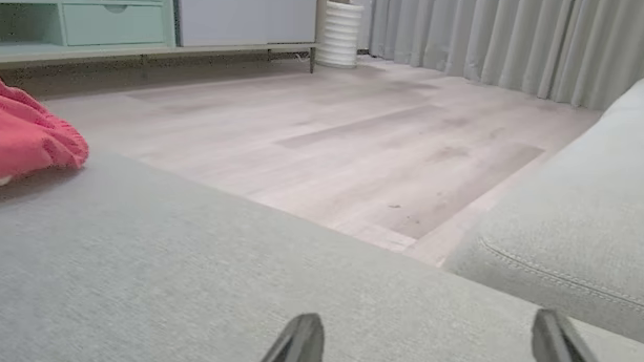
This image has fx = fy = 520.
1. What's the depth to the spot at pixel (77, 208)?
0.392 meters.
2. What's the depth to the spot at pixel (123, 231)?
0.358 meters.
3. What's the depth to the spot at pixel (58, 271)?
0.303 meters.
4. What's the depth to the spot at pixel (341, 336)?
0.254 meters.
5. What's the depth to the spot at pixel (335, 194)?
1.486 meters.
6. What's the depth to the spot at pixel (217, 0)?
2.537 meters.
